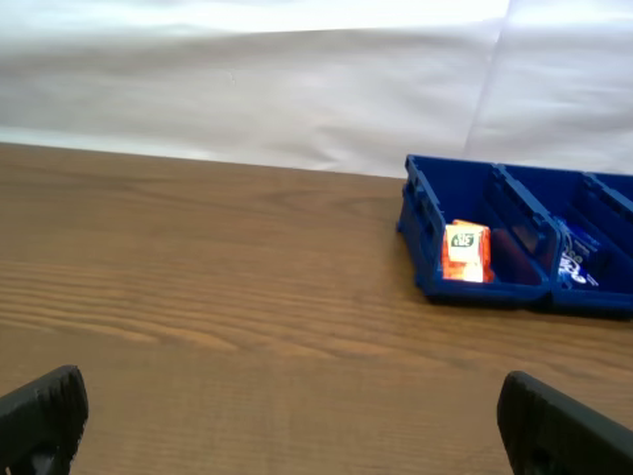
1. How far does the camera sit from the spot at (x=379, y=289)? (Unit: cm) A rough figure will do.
40 cm.
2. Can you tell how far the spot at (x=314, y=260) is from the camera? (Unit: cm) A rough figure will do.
43 cm.
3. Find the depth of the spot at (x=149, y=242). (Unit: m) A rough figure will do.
0.42 m.
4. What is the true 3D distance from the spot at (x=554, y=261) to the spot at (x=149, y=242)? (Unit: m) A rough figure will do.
0.37 m.
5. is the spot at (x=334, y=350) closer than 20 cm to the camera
No.
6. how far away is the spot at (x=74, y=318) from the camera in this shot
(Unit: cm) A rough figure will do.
32 cm.
